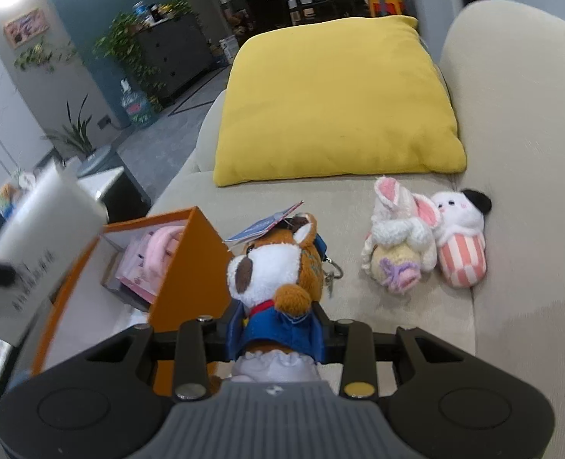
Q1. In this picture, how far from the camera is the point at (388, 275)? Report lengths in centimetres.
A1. Maybe 26.1 cm.

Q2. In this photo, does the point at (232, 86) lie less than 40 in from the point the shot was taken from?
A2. yes

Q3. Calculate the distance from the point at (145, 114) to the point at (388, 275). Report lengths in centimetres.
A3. It comes to 297.8 cm.

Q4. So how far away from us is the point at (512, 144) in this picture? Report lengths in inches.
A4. 8.8 in or so.

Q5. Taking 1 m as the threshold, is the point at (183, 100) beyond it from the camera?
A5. yes

